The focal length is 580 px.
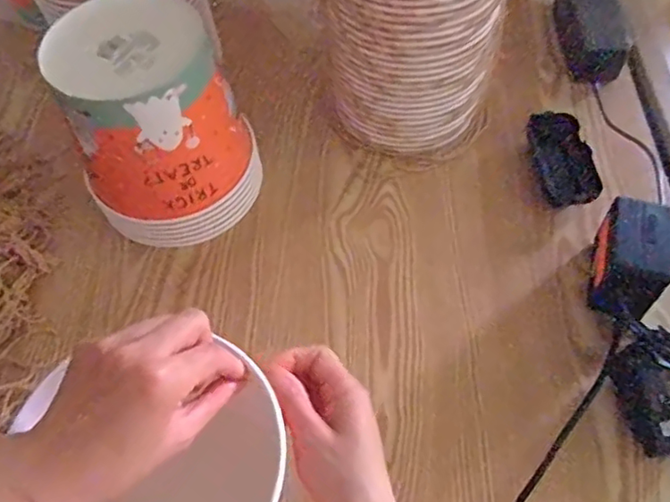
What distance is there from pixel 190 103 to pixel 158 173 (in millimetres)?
67

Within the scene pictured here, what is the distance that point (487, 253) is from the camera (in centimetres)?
54.4

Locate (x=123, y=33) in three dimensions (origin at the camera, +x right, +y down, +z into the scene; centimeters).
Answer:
(-16.8, -17.3, 46.7)

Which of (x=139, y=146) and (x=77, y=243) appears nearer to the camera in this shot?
(x=139, y=146)

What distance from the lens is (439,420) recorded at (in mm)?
463

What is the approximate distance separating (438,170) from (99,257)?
34.2cm

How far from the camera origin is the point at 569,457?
436 millimetres

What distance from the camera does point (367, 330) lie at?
50.6 cm

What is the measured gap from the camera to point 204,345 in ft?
1.051

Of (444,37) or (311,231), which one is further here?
(311,231)

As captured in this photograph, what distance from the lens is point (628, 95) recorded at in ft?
2.063

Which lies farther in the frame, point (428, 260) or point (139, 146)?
point (428, 260)

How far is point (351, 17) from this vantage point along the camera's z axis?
1.596 ft

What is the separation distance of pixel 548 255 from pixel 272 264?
25.9 centimetres

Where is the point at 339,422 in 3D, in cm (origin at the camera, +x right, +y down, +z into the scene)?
(0.3, 10.3, 34.6)

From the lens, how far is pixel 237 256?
0.550 meters

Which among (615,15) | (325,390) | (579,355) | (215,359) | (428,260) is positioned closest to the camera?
(215,359)

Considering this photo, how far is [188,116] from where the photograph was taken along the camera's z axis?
0.455 metres

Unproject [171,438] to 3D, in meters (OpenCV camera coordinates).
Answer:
(-0.085, 0.097, 0.300)

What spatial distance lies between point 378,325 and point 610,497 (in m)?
0.221

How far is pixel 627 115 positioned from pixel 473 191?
0.197 metres

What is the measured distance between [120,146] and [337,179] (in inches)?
8.54

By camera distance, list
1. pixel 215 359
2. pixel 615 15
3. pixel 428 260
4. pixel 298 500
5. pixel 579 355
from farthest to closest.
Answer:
pixel 615 15 > pixel 428 260 > pixel 579 355 > pixel 298 500 > pixel 215 359
